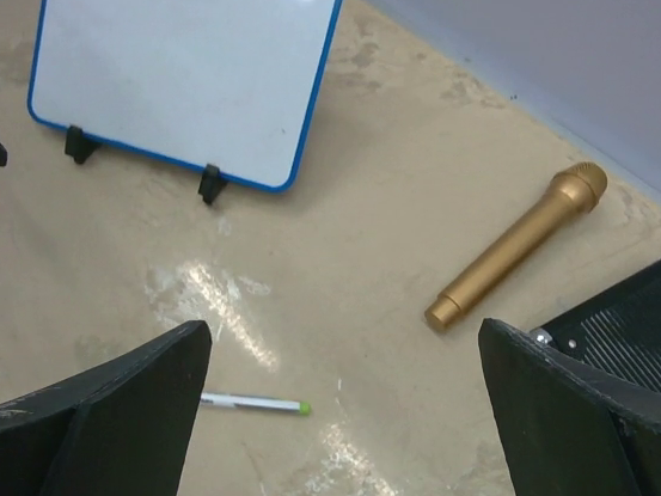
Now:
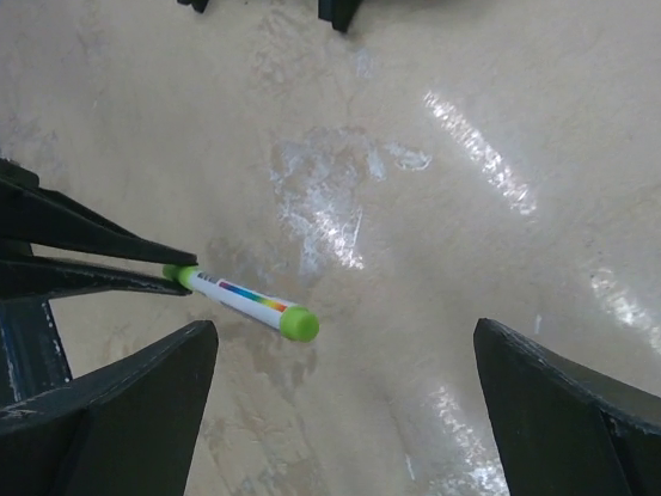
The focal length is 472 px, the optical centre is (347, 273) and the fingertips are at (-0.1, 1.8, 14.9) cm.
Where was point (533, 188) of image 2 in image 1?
[331, 309]
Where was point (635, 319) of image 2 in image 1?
[391, 380]
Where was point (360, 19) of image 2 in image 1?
[221, 199]
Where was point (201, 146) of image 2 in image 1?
[74, 262]
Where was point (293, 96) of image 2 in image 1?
[167, 238]
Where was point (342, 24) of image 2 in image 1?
[210, 199]
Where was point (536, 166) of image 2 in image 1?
[332, 297]
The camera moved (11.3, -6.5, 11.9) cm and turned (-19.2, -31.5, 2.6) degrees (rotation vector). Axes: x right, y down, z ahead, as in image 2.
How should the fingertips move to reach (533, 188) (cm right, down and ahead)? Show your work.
Match in image 1: (331, 309)
Lens distortion: small
Without the rotation = (331, 309) rotated by (19.2, 31.5, -2.6) degrees = (620, 130)
Shift in x = 620 − 533 = 87 px
Pixels from centre = 620 − 347 = 273 px
Depth = (focal length × move right − pixels from centre × move ahead) ÷ shift = (472 × 11.3 − 273 × 11.9) ÷ 87 = (5333.6 − 3248.7) ÷ 87 = 2084.9 ÷ 87 = 24.0 cm
Right of the camera = (x − centre x) × depth ÷ focal length = (533 − 347) × 24.0 ÷ 472 = 9.5 cm
Down from the camera = (y − centre y) × depth ÷ focal length = (188 − 273) × 24.0 ÷ 472 = -4.3 cm
From the fingertips = (right, down, depth) − fingertips = (9.5, -4.3, 24.0) − (-0.1, 1.8, 14.9) = (9.6, -6.1, 9.1) cm
Between the fingers? no
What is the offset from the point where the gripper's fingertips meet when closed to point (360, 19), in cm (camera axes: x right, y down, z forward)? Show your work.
Match in image 1: (221, 199)
Lens distortion: small
Without the rotation = (221, 199) rotated by (19.2, 31.5, -2.6) degrees = (483, 16)
Shift in x = 483 − 360 = 123 px
Pixels from centre = 483 − 347 = 136 px
Depth = (focal length × move right − pixels from centre × move ahead) ÷ shift = (472 × 11.3 − 136 × 11.9) ÷ 123 = (5333.6 − 1618.4) ÷ 123 = 3715.2 ÷ 123 = 30.2 cm
Right of the camera ≈ 0.8 cm
Down from the camera ≈ -16.4 cm
From the fingertips = (right, down, depth) − fingertips = (0.8, -16.4, 30.2) − (-0.1, 1.8, 14.9) = (0.9, -18.2, 15.3) cm
Between the fingers? no
